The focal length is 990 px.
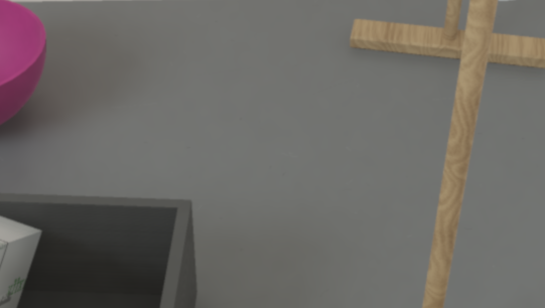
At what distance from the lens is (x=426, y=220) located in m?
0.651

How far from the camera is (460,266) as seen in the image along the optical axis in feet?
2.031

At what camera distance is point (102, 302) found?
0.590 metres

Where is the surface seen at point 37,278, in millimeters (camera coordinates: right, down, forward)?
(-140, 74, 591)

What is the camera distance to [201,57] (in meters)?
0.799

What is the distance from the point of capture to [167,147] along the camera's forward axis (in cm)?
71.0

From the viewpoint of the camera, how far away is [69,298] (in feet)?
1.945

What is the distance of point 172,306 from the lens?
49.2cm

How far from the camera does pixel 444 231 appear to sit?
47.5 centimetres

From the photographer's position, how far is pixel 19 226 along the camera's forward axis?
1.800 ft
